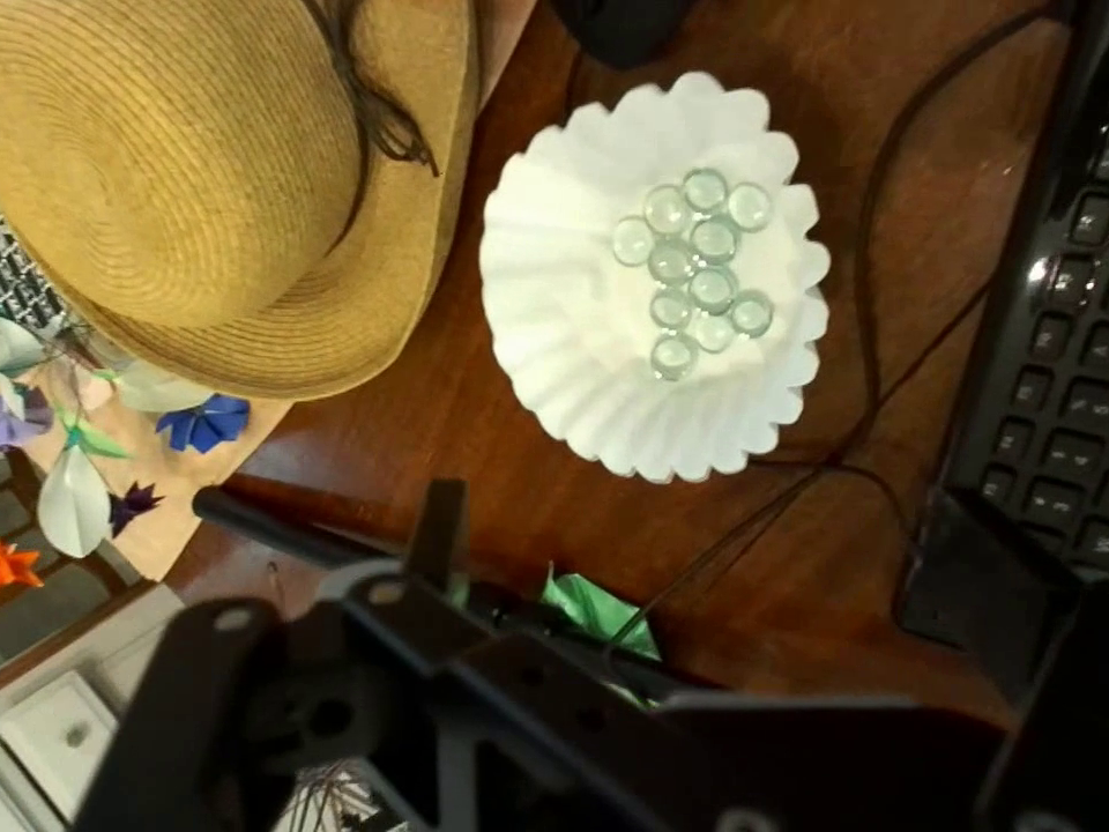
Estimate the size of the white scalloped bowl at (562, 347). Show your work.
Actual size ~ 14.2 cm
Edges: (614, 108), (703, 480)
Size in pixels = sqrt((703 - 614)**2 + (480 - 108)**2) = 382 px
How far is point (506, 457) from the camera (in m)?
0.464
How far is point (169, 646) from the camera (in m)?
0.103
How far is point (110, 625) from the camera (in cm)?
151.1
